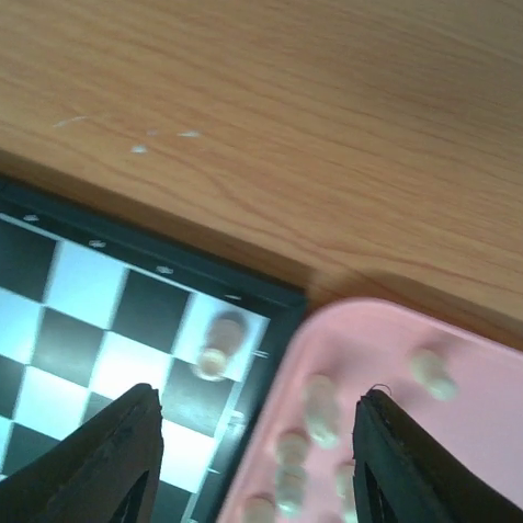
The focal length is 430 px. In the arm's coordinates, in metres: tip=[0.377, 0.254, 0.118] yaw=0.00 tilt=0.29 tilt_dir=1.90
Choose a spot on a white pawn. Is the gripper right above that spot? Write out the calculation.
White pawn: pixel (427, 364)
Spot straight below the gripper: (284, 301)
Gap right in the picture ≈ 0.063 m
Gap up in the picture ≈ -0.028 m
Picture right, in the arm's axes = (cos(yaw), sin(yaw)) = (cos(0.00), sin(0.00)) = (1.000, 0.000)
Picture up, in the arm's axes = (-sin(yaw), cos(yaw)) = (0.000, 1.000)
Move = gap right * picture right + gap up * picture up = 0.063 * (1.000, 0.000) + (-0.028) * (0.000, 1.000) = (0.063, -0.028) m
Goal = tip + move = (0.377, 0.254) + (0.063, -0.028) = (0.440, 0.226) m
Length of the move = sqrt(0.063^2 + (-0.028)^2) = 0.069 m
Lined up (within 0.02 m)? 0.069 >= 0.02, so no
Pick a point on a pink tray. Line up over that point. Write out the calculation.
Pink tray: pixel (522, 418)
Spot straight below the gripper: (284, 301)
Gap right in the picture ≈ 0.111 m
Gap up in the picture ≈ -0.056 m
Picture right, in the arm's axes = (cos(yaw), sin(yaw)) = (cos(0.00), sin(0.00)) = (1.000, 0.000)
Picture up, in the arm's axes = (-sin(yaw), cos(yaw)) = (0.000, 1.000)
Move = gap right * picture right + gap up * picture up = 0.111 * (1.000, 0.000) + (-0.056) * (0.000, 1.000) = (0.111, -0.056) m
Goal = tip + move = (0.377, 0.254) + (0.111, -0.056) = (0.488, 0.198) m
Length of the move = sqrt(0.111^2 + (-0.056)^2) = 0.124 m
Lined up already (within 0.02 m)? 0.124 >= 0.02, so no
